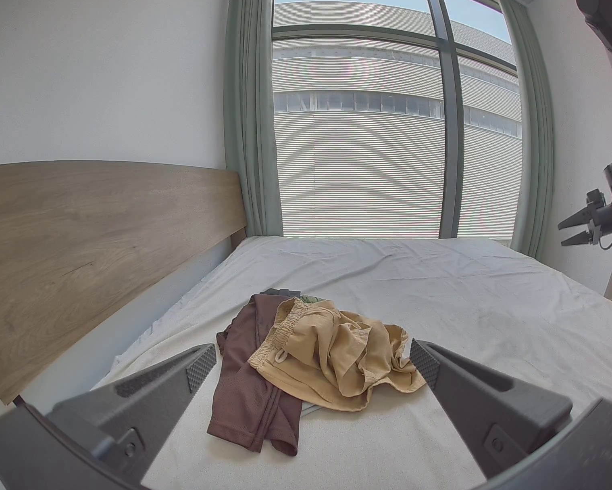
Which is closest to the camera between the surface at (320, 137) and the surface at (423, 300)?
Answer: The surface at (423, 300) is the nearer one.
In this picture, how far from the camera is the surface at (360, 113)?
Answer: I'd estimate 1.35 m.
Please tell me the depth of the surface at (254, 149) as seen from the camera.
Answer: I'd say 1.30 m.
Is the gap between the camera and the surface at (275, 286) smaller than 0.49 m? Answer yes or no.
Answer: no
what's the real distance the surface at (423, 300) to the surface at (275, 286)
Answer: Close to 0.55 m.
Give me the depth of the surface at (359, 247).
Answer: Around 1.27 m.
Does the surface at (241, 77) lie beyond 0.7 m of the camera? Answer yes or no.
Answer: yes
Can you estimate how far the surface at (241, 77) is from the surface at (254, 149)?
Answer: Roughly 0.54 m in a straight line.
